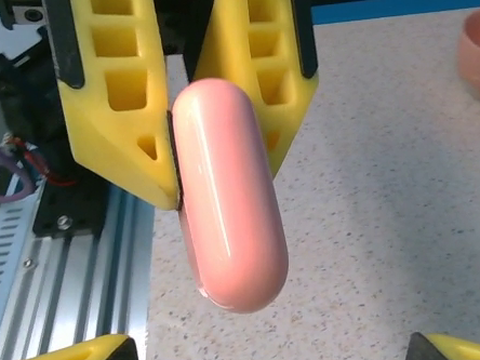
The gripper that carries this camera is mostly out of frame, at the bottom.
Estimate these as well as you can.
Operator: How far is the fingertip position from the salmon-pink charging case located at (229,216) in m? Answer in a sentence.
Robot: The distance from the fingertips to the salmon-pink charging case is 0.03 m.
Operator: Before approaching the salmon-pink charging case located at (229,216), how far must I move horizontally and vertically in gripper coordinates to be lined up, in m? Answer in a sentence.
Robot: Move the gripper 0.01 m to the left and 0.03 m up.
